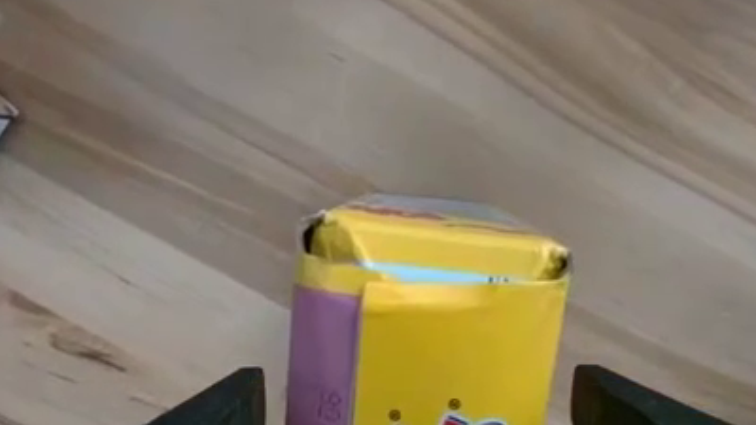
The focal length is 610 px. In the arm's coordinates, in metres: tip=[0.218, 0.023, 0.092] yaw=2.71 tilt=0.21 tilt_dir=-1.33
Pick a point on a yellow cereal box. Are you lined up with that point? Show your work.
Yellow cereal box: at (433, 286)
Where the gripper would land: (426, 391)
Error right in the picture ≈ 0.001 m
Error up in the picture ≈ 0.024 m
Picture right, in the arm's axes = (cos(yaw), sin(yaw)) = (cos(2.71), sin(2.71)) = (-0.908, 0.418)
Picture up, in the arm's axes = (-sin(yaw), cos(yaw)) = (-0.418, -0.908)
Move = error right × picture right + error up × picture up = 0.001 × (-0.908, 0.418) + 0.024 × (-0.418, -0.908) = (-0.011, -0.021) m
Goal = tip + move = (0.218, 0.023) + (-0.011, -0.021) = (0.207, 0.002) m
Distance to move = √((-0.011)² + (-0.021)²) = 0.024 m
Lined up (within 0.02 m)? 0.024 ≥ 0.02, so no
